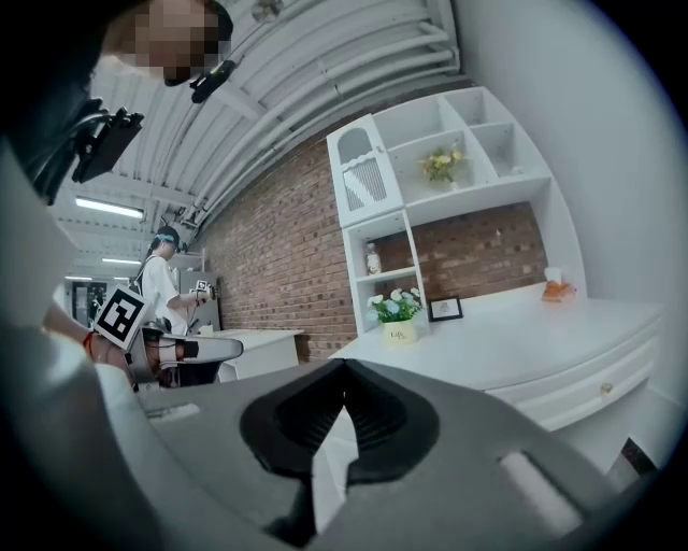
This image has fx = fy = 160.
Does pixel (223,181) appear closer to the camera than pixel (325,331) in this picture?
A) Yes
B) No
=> B)
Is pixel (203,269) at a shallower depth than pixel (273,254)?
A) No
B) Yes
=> A)
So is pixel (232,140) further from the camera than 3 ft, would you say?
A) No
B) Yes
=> B)
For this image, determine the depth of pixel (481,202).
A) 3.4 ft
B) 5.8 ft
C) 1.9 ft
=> C)
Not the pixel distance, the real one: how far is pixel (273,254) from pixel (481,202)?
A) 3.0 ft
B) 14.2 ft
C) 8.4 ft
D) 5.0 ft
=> D)
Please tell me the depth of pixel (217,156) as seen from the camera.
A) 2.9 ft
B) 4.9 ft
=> B)
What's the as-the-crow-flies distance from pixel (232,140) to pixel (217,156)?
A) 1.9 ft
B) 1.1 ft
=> B)
